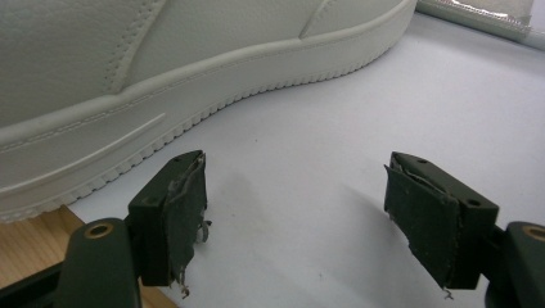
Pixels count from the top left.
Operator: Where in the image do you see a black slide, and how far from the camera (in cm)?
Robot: No black slide in view, so I can't say.
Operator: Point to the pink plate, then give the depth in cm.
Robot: I can't answer that: there isn't a pink plate in the photo.
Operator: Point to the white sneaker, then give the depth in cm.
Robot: column 160, row 51, 9.3 centimetres
